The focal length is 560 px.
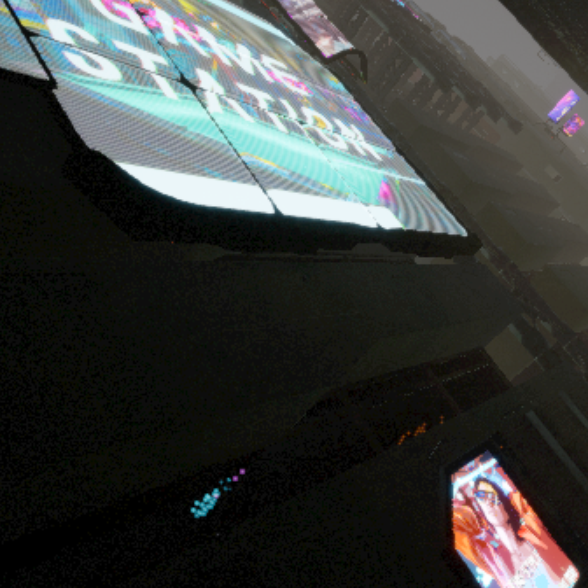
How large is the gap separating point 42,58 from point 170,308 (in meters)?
3.82

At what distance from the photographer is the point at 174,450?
5.60 meters

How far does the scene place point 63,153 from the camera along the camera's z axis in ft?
22.9

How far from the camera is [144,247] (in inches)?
313

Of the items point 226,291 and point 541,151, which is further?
point 541,151

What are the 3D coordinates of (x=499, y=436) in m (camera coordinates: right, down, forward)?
(3.00, 2.08, 7.71)

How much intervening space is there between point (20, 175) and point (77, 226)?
899mm

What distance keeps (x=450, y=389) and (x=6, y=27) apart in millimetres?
9072

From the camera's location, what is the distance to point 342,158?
11.5 m

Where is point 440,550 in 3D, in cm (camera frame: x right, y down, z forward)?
(157, 273, 573)

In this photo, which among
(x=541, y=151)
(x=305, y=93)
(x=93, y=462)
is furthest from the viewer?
(x=541, y=151)

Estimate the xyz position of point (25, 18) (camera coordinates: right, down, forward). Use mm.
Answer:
(-3373, -3569, 8060)

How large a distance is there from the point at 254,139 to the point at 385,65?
15.7m

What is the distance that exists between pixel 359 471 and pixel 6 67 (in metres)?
6.20

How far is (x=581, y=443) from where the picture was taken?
9325mm

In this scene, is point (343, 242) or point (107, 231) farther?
point (343, 242)

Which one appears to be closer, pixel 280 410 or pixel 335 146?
pixel 280 410

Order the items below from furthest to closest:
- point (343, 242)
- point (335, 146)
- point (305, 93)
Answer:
point (305, 93) > point (335, 146) > point (343, 242)

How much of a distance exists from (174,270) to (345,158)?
6157 millimetres

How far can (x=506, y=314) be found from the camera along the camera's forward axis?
1175 cm

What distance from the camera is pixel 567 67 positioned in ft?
60.8

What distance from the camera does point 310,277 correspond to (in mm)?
8074

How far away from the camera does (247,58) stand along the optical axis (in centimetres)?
1233
